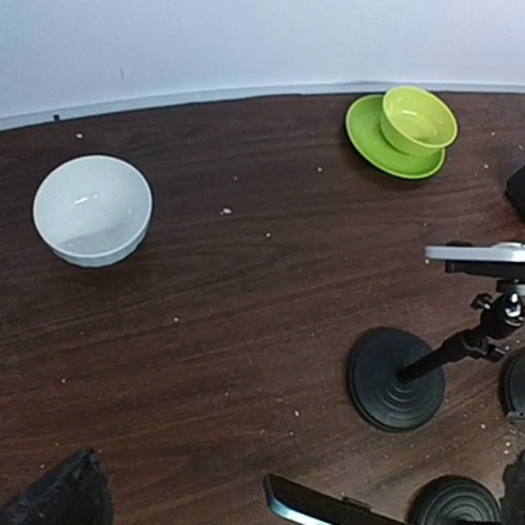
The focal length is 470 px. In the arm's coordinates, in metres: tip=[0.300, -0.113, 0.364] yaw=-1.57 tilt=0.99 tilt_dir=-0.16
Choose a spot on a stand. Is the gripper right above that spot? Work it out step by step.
Stand: at (455, 508)
Spot straight below the gripper: (213, 490)
Gap right in the picture: about 0.242 m
Gap up in the picture: about -0.023 m
Picture right, in the arm's axes = (cos(yaw), sin(yaw)) = (cos(-1.57), sin(-1.57)) = (0.001, -1.000)
Picture up, in the arm's axes = (-sin(yaw), cos(yaw)) = (1.000, 0.001)
Move = gap right * picture right + gap up * picture up = 0.242 * (0.001, -1.000) + (-0.023) * (1.000, 0.001) = (-0.023, -0.242) m
Goal = tip + move = (0.300, -0.113) + (-0.023, -0.242) = (0.277, -0.355) m
Length of the move = sqrt((-0.023)^2 + (-0.242)^2) = 0.243 m
Lined up (within 0.02 m)? 0.243 >= 0.02, so no
